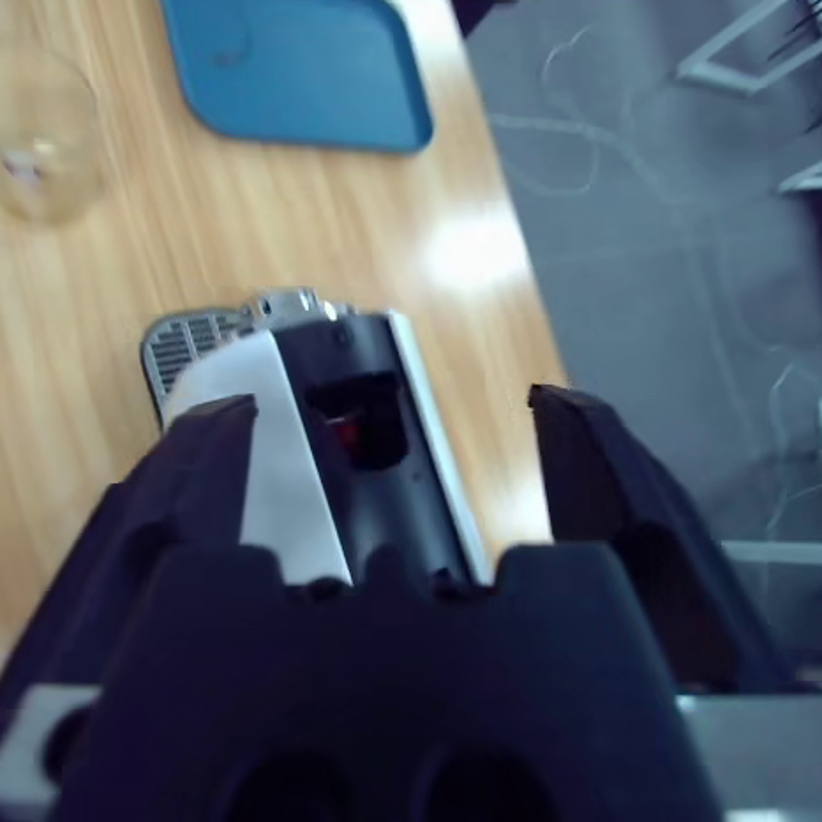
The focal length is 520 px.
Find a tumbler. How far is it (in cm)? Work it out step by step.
Position in the image: (27, 133)
Edges: (4, 45), (63, 222)
Size in the image = sqrt((63 - 4)^2 + (222 - 45)^2) = 187 px
Physical size ≈ 13.0 cm
Distance from the camera = focal length * physical size / size in the image = 520 * 13.0 / 187 = 36.1 cm
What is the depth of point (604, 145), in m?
1.970
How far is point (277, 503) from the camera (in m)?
0.185
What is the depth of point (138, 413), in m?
0.359
